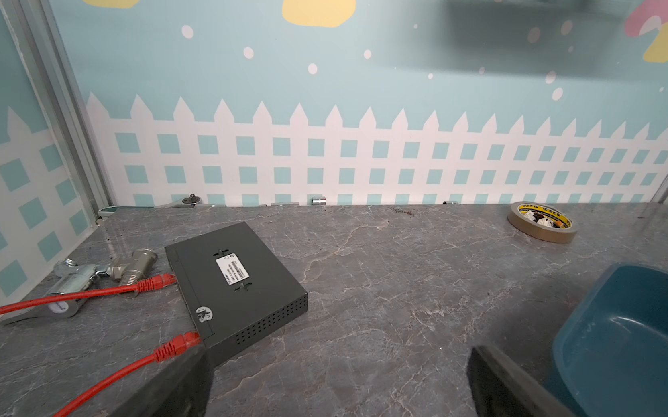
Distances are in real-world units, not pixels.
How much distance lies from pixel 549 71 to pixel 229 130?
56.9 cm

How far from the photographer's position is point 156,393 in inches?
2.82

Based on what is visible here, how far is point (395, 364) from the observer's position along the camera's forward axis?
23.8 cm

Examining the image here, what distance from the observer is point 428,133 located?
0.494 metres

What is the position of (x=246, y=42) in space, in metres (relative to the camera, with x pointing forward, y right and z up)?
(0.389, -0.126, 0.224)

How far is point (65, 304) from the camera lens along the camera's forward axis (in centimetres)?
24.6

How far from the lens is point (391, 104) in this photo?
46.3cm

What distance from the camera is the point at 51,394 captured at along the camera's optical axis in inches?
7.89

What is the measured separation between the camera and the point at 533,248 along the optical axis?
1.346 ft

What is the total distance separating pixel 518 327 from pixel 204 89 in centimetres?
49.9

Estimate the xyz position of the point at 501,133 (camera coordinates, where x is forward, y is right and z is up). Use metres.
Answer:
(0.516, 0.322, 0.136)

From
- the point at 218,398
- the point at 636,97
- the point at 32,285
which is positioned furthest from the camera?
the point at 636,97

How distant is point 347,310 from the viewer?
0.937 feet

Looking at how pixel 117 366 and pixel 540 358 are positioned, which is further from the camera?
pixel 540 358

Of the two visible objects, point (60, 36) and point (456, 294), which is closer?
point (456, 294)

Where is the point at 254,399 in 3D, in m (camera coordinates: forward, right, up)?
(0.206, -0.061, -0.138)

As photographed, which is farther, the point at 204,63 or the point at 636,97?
the point at 636,97

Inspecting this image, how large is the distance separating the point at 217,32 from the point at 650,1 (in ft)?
2.347

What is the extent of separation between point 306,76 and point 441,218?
31.6 centimetres

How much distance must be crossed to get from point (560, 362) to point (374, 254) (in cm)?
21.7

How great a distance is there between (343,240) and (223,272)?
0.170 metres

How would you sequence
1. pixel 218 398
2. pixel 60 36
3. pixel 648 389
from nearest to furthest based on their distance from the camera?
pixel 218 398 → pixel 648 389 → pixel 60 36

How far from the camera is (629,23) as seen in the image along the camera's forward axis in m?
0.467
